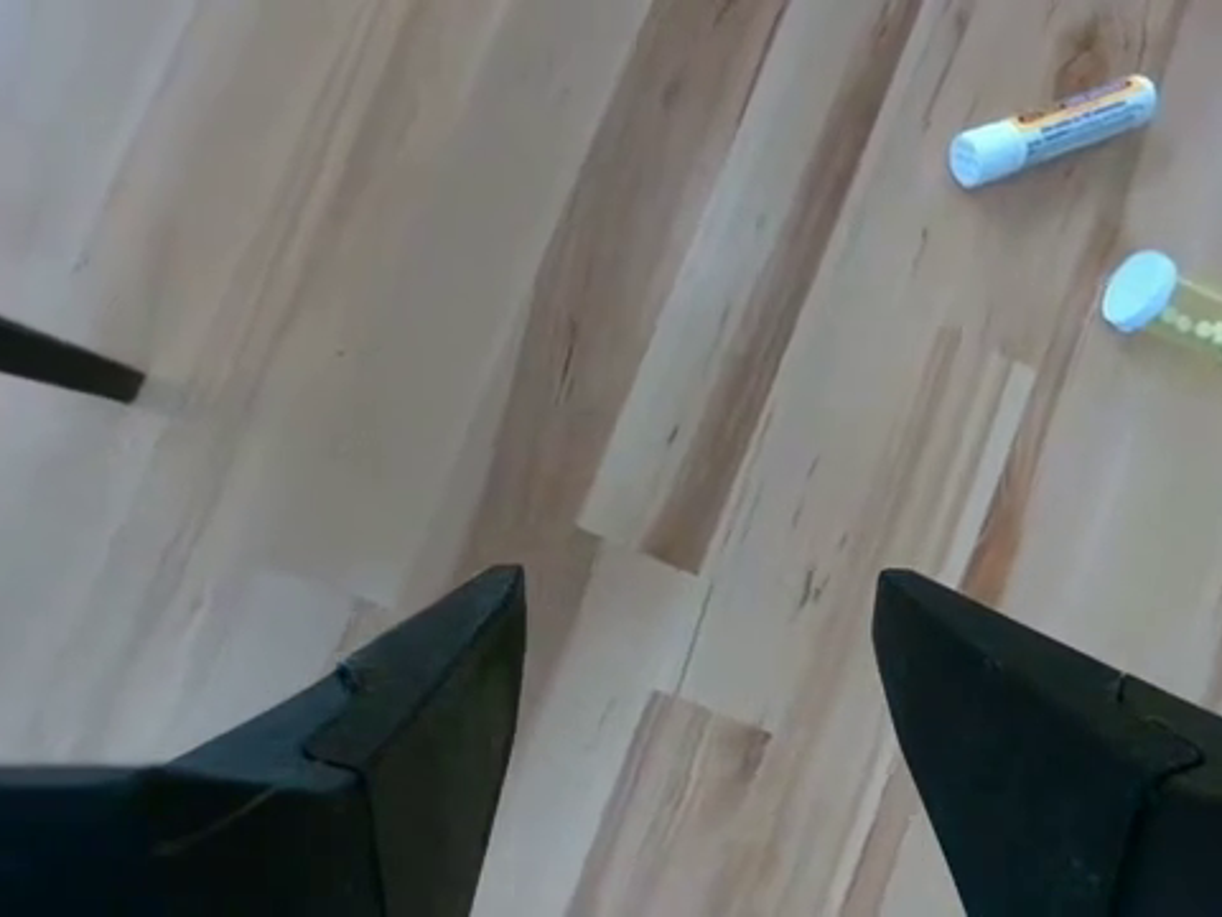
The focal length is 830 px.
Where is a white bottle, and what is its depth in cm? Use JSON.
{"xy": [1085, 118], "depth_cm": 27.8}
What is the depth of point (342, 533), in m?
0.262
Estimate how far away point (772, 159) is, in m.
0.283
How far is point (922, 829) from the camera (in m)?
0.281
